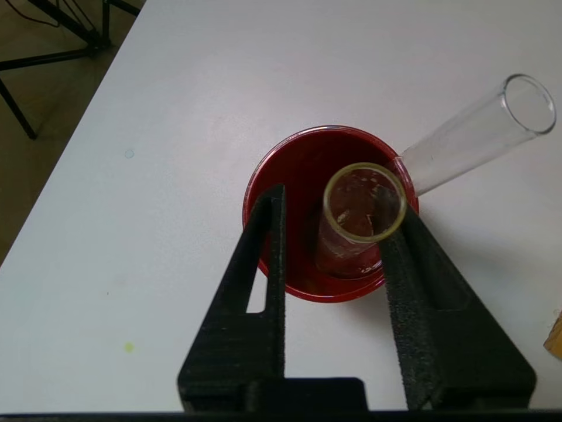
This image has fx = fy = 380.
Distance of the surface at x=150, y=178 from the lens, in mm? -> 317 mm
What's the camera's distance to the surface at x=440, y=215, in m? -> 0.246 m
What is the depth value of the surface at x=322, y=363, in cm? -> 25.3 cm
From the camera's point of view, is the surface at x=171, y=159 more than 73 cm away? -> no
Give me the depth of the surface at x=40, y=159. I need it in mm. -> 1390 mm
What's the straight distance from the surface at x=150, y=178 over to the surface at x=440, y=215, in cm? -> 22.7 cm
